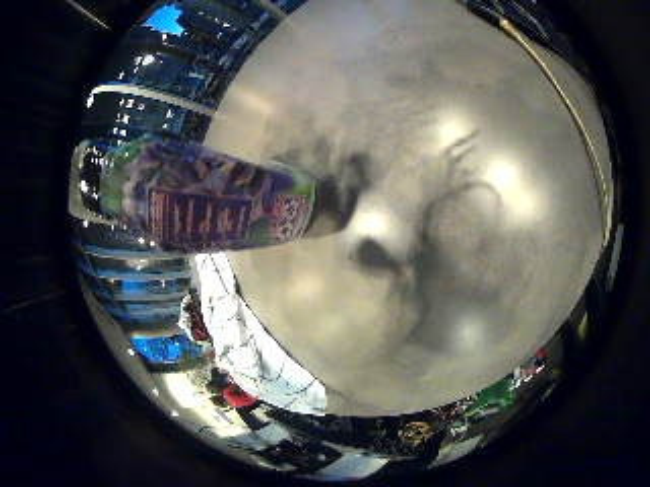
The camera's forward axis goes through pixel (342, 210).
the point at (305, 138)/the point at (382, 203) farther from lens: The point at (305, 138)
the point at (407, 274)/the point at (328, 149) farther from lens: The point at (328, 149)
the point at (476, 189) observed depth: 0.082 m
